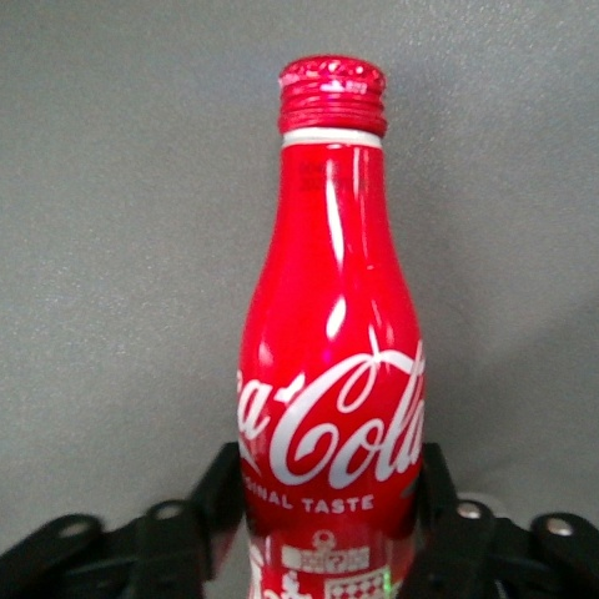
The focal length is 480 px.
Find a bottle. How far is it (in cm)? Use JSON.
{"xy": [331, 361], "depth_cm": 10.8}
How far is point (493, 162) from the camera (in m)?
0.152
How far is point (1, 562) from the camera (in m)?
0.090
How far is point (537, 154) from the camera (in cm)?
15.1
